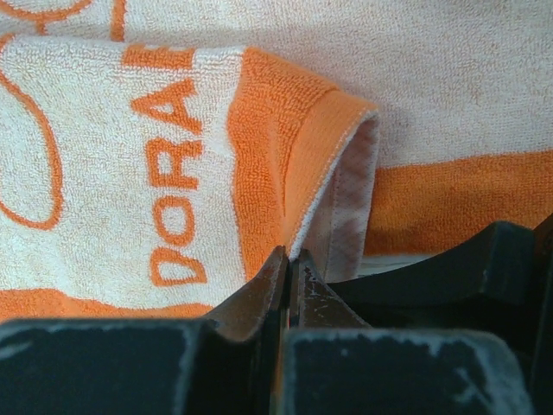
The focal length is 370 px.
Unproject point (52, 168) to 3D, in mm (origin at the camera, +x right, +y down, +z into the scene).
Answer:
(-106, -19, 187)

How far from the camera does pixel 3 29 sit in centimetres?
16.6

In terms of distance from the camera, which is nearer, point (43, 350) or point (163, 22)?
point (43, 350)

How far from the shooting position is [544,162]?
0.147 metres

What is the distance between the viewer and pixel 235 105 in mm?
154

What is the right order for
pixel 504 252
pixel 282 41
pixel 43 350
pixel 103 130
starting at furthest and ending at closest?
pixel 103 130, pixel 282 41, pixel 504 252, pixel 43 350

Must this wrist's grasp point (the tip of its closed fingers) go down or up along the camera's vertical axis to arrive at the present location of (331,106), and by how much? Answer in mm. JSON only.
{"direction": "up", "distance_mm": 54}

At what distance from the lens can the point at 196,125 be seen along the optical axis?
0.165 meters

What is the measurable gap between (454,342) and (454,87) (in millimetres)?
140

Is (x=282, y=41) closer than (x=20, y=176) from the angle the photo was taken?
Yes

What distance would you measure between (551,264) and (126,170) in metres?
0.170

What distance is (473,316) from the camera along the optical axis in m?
0.098

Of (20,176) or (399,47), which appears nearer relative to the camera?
(399,47)

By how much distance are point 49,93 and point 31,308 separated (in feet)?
0.442

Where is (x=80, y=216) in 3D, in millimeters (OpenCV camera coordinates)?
(-97, 5, 195)

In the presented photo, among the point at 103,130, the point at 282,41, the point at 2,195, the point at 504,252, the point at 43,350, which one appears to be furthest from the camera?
the point at 2,195

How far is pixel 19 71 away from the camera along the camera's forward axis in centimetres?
16.0

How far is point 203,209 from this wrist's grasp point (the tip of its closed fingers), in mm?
56

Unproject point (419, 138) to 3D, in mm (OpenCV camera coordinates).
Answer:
(62, -30, 156)

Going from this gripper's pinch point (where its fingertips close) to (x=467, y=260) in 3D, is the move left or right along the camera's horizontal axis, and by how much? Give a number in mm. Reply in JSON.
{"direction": "right", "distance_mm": 46}

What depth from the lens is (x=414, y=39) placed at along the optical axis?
14.1cm

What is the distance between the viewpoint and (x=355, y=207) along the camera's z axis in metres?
0.170

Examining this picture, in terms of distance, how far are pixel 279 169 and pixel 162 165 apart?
6.1 cm

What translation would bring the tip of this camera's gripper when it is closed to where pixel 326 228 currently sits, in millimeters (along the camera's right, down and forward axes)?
(16, -8, 27)

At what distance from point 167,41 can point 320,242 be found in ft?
0.359

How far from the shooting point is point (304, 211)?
0.418ft

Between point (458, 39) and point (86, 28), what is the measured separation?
150 millimetres
